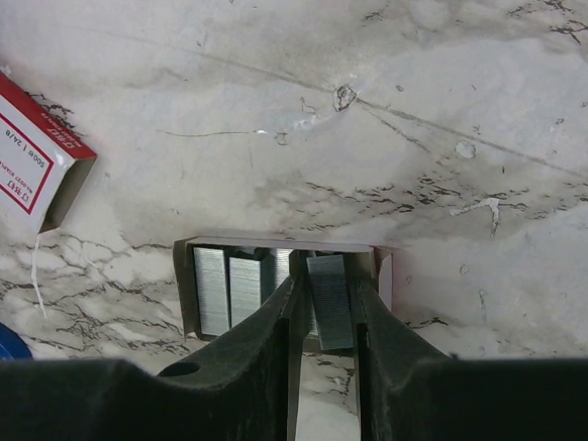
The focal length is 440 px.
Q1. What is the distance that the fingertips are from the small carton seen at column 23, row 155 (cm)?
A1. 12.2

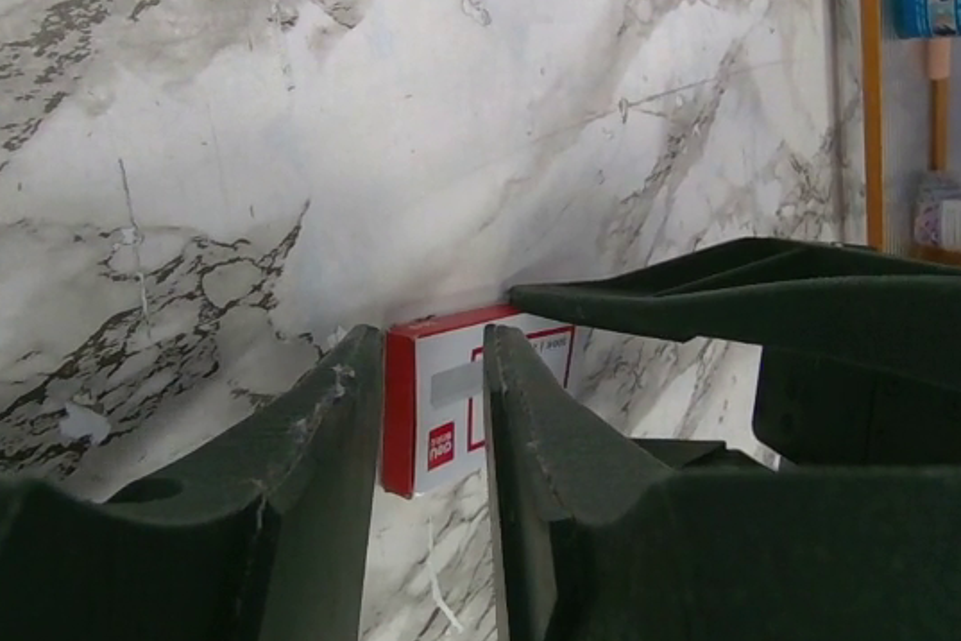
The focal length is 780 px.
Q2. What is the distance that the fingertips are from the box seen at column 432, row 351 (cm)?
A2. 3.2

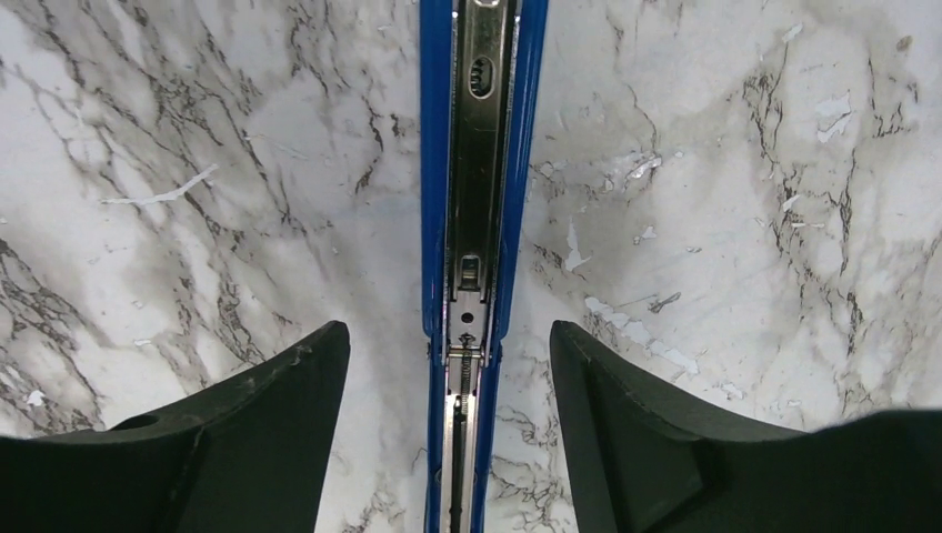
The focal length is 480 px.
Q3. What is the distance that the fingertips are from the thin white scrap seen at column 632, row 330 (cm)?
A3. 7.9

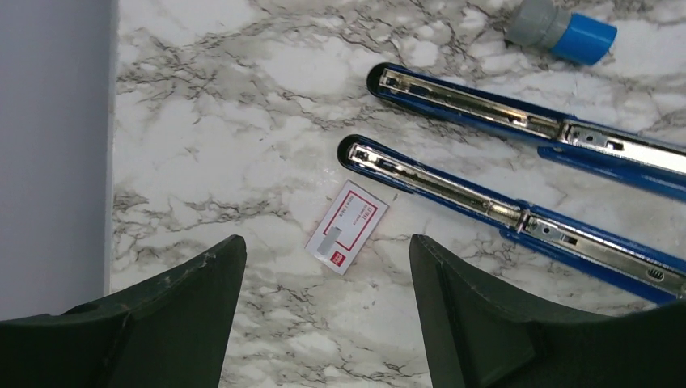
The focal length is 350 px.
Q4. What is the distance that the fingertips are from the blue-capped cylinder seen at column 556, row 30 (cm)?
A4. 21.9

